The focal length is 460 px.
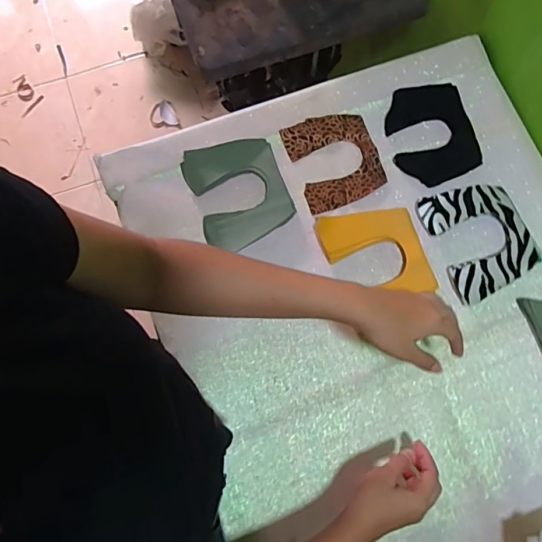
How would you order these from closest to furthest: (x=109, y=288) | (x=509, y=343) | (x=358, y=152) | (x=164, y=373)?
(x=109, y=288), (x=164, y=373), (x=509, y=343), (x=358, y=152)

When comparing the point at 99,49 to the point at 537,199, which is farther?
the point at 99,49

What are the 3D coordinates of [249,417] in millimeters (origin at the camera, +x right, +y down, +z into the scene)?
(-27, 189, 590)

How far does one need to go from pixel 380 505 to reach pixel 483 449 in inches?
7.80

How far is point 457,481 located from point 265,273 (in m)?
0.383

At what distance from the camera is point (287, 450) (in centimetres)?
58.1

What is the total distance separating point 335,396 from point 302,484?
0.115m

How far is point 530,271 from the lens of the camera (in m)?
0.624

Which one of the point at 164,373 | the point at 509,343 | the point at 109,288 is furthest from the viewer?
the point at 509,343

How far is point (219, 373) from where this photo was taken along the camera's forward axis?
60.5 centimetres

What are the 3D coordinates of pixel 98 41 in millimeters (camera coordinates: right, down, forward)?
(-621, -827, 1650)

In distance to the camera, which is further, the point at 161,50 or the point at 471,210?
the point at 161,50

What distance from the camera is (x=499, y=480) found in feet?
1.870

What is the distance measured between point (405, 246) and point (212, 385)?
316 mm

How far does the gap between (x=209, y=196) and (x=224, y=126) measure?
10.4cm

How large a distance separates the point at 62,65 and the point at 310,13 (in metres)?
1.222

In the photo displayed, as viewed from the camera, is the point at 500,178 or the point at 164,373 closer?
the point at 164,373

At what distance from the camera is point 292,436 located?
0.584 metres

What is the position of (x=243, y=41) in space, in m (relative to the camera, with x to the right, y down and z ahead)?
(-0.043, -0.359, 0.716)

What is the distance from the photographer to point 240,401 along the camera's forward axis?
59.5cm

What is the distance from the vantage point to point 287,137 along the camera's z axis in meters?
0.677

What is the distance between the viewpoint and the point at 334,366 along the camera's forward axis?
60.2 centimetres

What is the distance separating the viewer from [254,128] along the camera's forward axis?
2.205ft
